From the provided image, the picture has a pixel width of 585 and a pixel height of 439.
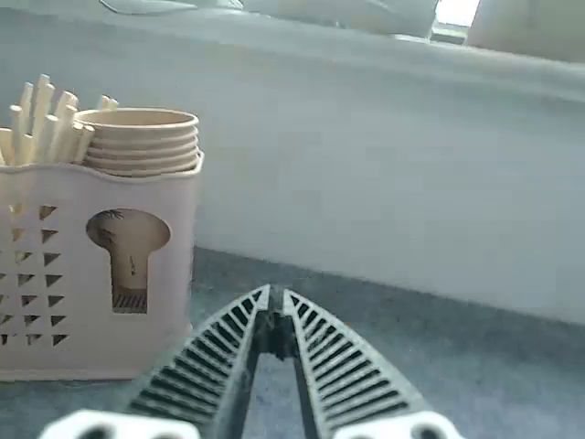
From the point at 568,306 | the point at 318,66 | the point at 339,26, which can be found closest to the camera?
the point at 339,26

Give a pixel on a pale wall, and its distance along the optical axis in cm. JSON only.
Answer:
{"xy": [384, 183], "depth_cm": 44.7}

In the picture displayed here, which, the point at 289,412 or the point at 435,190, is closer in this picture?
the point at 289,412

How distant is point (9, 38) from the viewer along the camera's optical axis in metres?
0.478

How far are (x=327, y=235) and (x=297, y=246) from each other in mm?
40

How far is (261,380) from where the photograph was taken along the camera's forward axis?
12.09 inches

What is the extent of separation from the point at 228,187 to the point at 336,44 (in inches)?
7.81

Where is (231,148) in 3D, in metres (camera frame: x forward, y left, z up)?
(0.468, 0.081, 0.081)

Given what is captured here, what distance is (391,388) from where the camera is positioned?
0.085 metres

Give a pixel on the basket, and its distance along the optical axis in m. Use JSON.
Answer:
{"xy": [92, 275], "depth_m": 0.265}

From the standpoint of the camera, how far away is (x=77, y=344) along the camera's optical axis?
28.3 centimetres

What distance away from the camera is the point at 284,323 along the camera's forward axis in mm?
114

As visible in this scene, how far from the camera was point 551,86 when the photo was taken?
1.236 feet

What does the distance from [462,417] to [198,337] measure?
27.5 cm

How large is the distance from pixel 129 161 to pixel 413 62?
276 mm

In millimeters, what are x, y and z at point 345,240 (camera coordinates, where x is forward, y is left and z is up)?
(478, -49, -25)

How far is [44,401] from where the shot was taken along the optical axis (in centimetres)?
26.1

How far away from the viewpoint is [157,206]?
24.0 cm

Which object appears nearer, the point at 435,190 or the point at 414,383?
the point at 414,383
